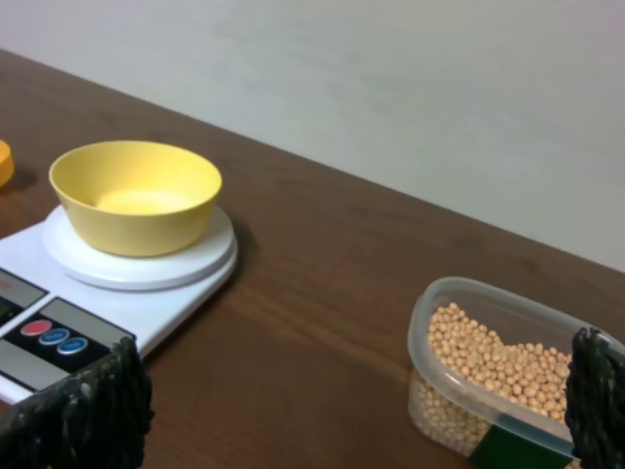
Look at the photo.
Query: Which of the image's two halves, right or left, should you print if you want the pale yellow bowl at (138,188) out of the print?
Result: Right
Query: Would the white scale at (43,298) be left of centre in a horizontally flipped copy of this image?
Result: No
Query: Left or right: which direction should I push the white scale at (43,298) to close its gap with the photo's centre line?
Result: Right
